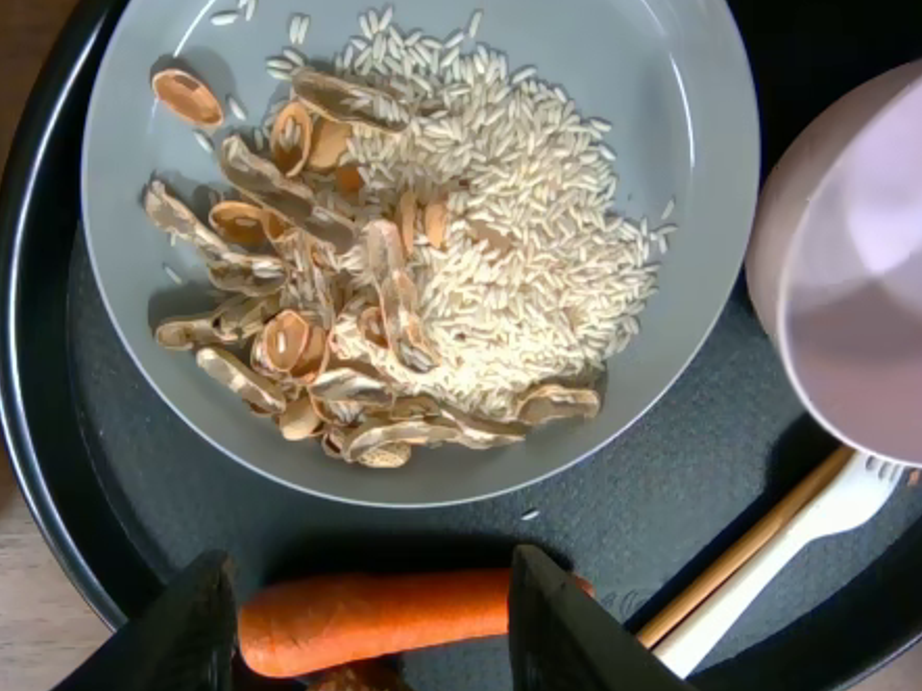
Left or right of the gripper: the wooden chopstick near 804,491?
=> right
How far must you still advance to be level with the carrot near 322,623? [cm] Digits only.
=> 10.1
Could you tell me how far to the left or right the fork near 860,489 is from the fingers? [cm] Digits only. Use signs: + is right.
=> +17.1
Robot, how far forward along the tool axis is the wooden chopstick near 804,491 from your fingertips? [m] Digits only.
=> 0.129
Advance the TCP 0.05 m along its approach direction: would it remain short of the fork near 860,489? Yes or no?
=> Yes.
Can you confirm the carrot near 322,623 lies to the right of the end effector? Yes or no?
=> No.
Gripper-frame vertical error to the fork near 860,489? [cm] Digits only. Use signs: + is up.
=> -7.8
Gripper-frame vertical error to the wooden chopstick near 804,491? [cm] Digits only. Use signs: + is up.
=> -8.7
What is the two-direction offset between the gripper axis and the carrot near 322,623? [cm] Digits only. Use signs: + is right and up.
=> [-1.9, -12.3]
